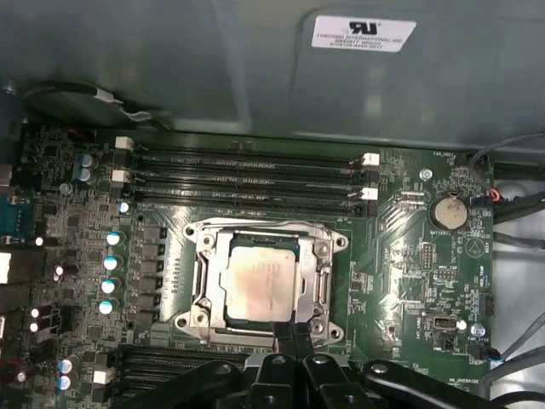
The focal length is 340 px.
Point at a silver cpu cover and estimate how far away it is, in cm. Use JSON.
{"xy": [252, 281], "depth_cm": 20.1}
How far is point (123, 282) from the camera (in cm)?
20.8
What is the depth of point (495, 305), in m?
0.220
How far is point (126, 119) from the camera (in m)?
0.206
